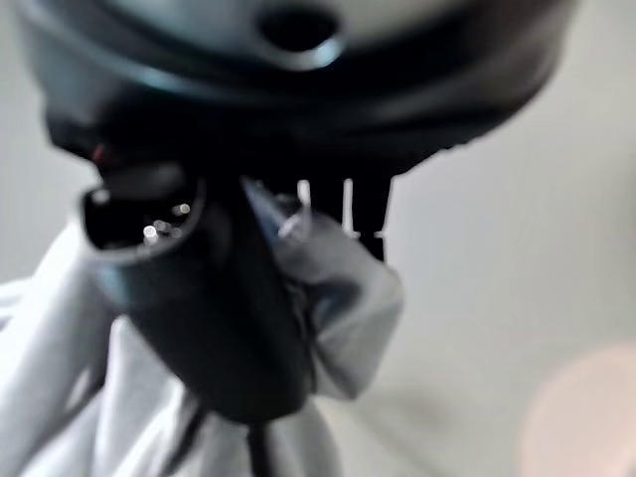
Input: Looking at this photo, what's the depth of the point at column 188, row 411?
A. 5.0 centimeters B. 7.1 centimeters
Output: B
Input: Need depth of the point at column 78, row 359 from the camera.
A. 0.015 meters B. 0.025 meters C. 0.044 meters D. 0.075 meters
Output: D
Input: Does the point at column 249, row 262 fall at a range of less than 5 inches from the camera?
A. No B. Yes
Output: B
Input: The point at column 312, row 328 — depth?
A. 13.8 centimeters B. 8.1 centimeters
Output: B
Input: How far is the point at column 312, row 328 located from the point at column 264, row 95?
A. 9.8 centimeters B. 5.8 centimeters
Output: B
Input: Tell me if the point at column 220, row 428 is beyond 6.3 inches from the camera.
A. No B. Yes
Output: A
